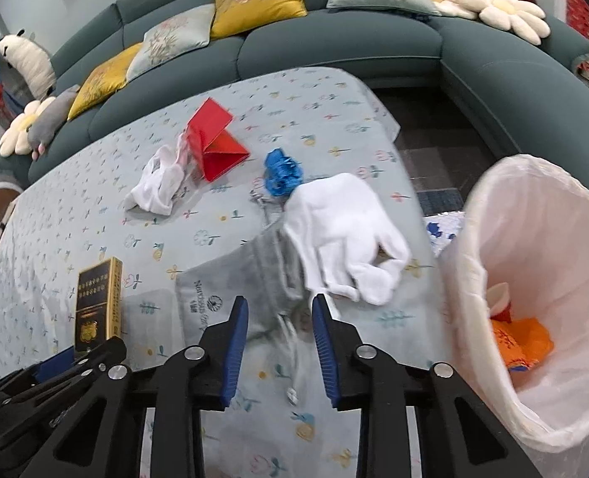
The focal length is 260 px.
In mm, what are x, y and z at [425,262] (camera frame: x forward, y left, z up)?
(168, -93, -17)

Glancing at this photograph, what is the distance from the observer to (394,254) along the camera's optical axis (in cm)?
16.8

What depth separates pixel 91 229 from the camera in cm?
27.3

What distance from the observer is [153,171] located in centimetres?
27.9

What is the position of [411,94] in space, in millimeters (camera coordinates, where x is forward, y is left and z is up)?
(981, -550, 665)

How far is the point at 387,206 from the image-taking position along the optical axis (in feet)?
0.648

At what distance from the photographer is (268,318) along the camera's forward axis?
15.7 cm

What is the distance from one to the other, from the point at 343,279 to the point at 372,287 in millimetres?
20

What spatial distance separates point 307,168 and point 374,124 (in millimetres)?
97

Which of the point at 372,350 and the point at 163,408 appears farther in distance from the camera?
the point at 372,350

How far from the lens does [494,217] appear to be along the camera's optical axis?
0.668 feet

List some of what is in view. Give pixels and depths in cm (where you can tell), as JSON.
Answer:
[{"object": "lined bin", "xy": [543, 252]}, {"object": "grey drawstring pouch", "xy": [237, 290]}, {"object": "white cloth", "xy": [346, 235], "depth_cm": 16.9}]

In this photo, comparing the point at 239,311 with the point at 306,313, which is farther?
the point at 306,313

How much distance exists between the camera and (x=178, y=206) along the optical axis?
0.819 feet

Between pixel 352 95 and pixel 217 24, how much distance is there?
3.097 ft

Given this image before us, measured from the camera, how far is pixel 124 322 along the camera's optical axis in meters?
0.190

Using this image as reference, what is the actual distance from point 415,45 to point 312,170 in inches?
29.91

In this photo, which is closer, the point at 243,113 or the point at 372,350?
the point at 372,350
